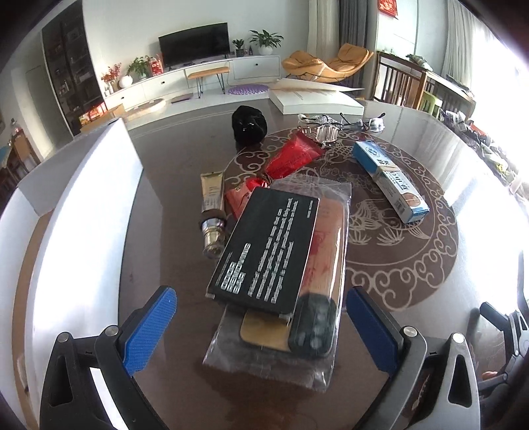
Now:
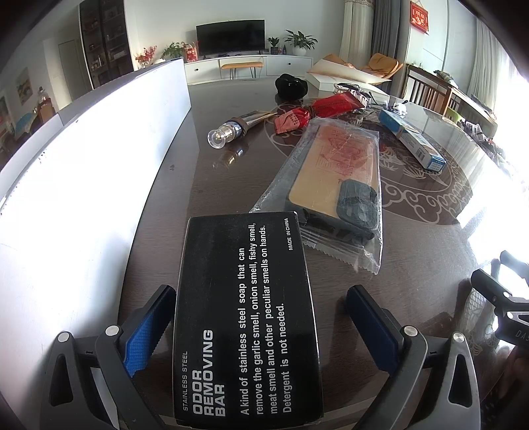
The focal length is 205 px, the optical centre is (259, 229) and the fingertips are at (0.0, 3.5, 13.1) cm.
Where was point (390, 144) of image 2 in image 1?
[364, 194]
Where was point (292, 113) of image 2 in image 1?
[248, 191]
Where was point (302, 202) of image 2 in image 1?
[253, 337]
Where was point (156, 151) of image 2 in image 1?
[114, 252]
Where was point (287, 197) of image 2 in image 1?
[239, 334]
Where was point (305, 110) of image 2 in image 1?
[260, 180]
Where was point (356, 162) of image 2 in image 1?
[318, 260]
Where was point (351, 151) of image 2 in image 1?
[312, 239]
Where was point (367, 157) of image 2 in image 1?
[332, 244]
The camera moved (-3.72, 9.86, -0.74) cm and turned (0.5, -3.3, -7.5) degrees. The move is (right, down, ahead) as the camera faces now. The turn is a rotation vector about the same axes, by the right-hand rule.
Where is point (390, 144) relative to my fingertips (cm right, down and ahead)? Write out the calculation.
Same point in image 1: (364, 194)
Lens distortion: too large to triangulate
Estimated depth ~ 22.9 cm
Right of the camera ~ 18.7 cm
Down from the camera ~ -12.1 cm
From the fingertips = (right, down, depth) - fingertips = (18.7, -12.1, 22.9) - (0.0, 3.5, 13.1) = (18.7, -15.6, 9.8) cm
If I closed now, would that point be between the fingertips? no
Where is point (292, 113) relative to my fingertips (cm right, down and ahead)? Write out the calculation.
Same point in image 1: (248, 191)
Lens distortion: too large to triangulate
Estimated depth ~ 21.6 cm
Right of the camera ~ 4.0 cm
Down from the camera ~ -13.9 cm
From the fingertips = (right, down, depth) - fingertips = (4.0, -13.9, 21.6) - (0.0, 3.5, 13.1) = (4.0, -17.4, 8.5) cm
If I closed now, would that point be between the fingertips? no
